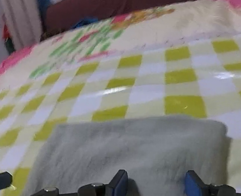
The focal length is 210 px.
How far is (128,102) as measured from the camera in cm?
34.0

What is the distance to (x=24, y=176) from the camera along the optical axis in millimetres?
268

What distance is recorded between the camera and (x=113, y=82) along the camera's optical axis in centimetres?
42.3

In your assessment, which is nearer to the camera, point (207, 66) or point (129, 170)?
point (129, 170)

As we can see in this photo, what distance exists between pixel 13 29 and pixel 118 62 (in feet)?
7.36

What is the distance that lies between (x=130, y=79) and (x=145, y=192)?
0.29 metres

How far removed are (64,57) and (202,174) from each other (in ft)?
2.21

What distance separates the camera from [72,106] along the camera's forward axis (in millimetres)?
392

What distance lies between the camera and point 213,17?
23.24 inches

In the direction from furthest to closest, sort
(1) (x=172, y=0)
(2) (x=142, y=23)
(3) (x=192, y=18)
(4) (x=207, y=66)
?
1. (1) (x=172, y=0)
2. (2) (x=142, y=23)
3. (3) (x=192, y=18)
4. (4) (x=207, y=66)

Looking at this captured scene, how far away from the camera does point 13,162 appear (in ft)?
1.00

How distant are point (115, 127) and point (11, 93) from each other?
528mm

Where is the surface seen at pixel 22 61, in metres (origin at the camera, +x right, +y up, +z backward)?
(-0.513, 0.197, -1.025)

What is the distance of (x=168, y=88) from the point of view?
0.35 m

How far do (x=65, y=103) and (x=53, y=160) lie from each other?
0.708 ft

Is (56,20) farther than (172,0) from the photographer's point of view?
Yes

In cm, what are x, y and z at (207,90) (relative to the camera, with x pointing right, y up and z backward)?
(13.2, 1.4, -30.9)

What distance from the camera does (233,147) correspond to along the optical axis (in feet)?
0.63

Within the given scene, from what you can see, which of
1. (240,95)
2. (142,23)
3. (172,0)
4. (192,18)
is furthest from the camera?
(172,0)

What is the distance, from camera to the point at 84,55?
65.1cm

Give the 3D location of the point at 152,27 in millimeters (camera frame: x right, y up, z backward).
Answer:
(101, 241, -695)

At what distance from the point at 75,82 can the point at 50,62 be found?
12.91 inches

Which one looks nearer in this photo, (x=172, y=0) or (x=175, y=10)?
(x=175, y=10)
